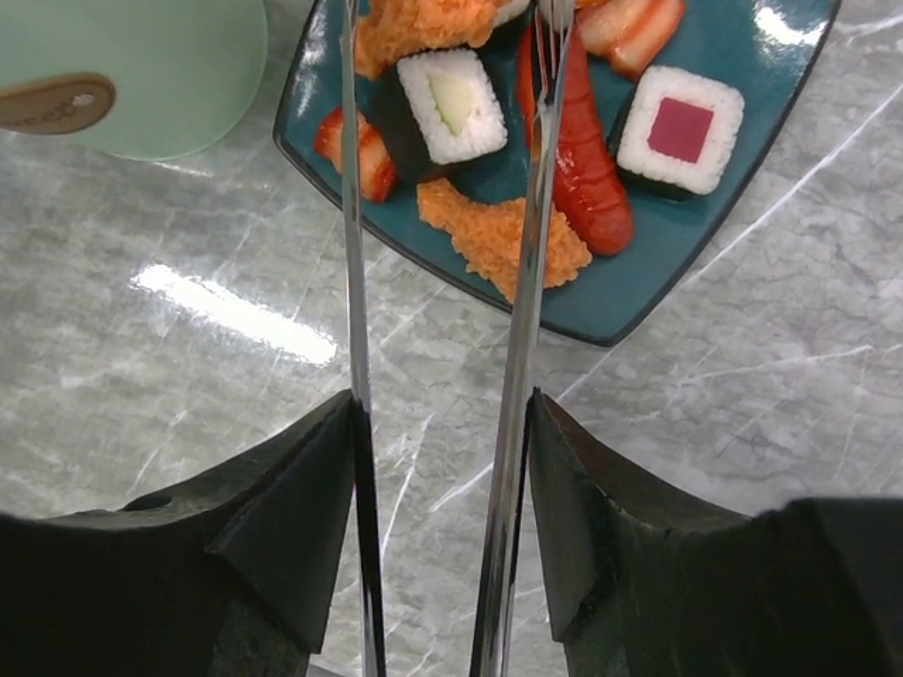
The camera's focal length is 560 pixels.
Am I to the right of the spot near (127, 71), meaning I should slide left? Write 1 for yes and 0 for no.

1

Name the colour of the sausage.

Red

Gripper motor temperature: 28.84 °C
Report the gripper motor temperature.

28.84 °C

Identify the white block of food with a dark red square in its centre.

A tuna sushi roll

Align with the teal plate near (675, 237): left or right? Reply in plain English.

Right.

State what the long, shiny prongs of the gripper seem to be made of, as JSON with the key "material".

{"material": "metal"}

